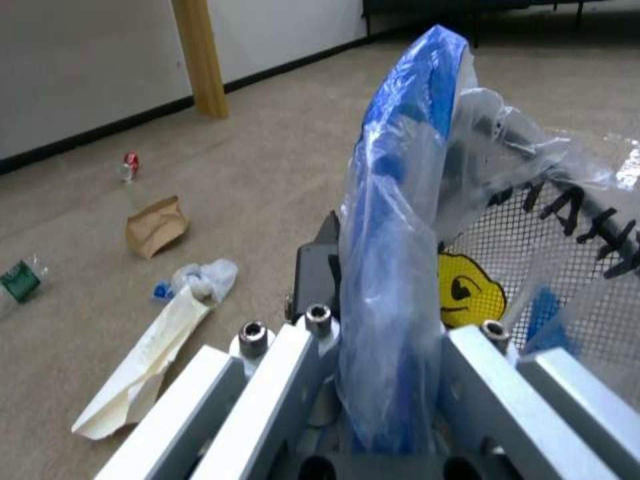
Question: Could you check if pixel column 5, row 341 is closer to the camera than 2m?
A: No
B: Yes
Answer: B

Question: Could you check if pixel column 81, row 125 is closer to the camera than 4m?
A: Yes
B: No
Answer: A

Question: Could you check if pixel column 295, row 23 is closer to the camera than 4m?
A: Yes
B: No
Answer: A

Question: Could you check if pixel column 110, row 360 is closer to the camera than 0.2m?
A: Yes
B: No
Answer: B

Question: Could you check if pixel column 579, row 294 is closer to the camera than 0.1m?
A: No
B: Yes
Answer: A

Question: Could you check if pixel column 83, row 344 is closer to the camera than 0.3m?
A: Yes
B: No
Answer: B

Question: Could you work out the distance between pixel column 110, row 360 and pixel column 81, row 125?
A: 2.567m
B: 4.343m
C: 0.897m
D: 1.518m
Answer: D

